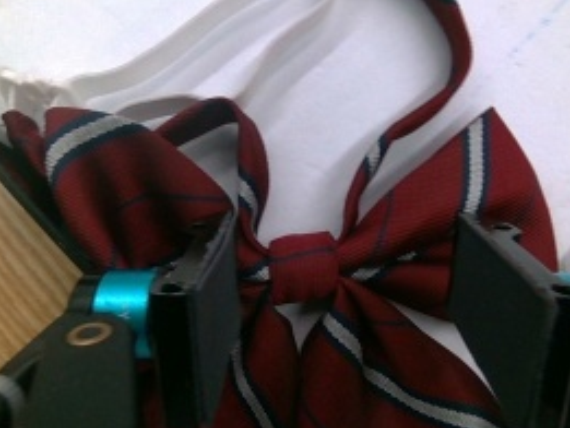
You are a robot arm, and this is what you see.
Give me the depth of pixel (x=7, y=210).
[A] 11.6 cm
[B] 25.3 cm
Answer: [A]
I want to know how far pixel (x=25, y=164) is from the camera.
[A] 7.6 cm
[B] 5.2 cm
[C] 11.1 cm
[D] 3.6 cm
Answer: [C]
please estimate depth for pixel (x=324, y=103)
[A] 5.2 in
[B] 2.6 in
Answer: [A]
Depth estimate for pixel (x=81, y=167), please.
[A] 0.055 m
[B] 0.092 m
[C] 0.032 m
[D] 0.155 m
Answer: [B]
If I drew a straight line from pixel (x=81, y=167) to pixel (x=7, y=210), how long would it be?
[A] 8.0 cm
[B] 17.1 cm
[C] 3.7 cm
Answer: [C]
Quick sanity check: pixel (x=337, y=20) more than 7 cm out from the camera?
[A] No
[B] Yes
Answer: [B]
